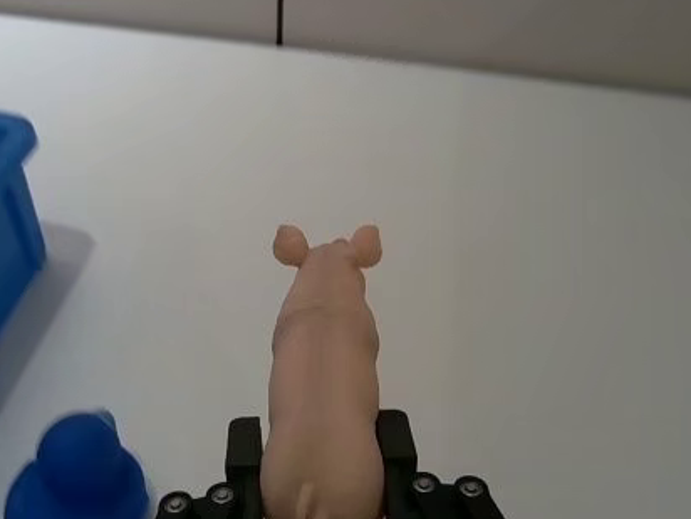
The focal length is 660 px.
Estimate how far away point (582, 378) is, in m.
0.28
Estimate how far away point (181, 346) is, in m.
0.29
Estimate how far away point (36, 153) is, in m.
0.38
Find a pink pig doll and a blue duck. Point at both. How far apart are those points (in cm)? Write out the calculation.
Pink pig doll: at (322, 355), depth ≈ 17.0 cm
Blue duck: at (76, 498), depth ≈ 20.5 cm
Offset across the image ≈ 9.0 cm
Depth offset = 20.5 − 17.0 = 3.5 cm
Total distance = √(offset across the image² + depth offset²) = √(9.0² + 3.5²) = 9.7 cm
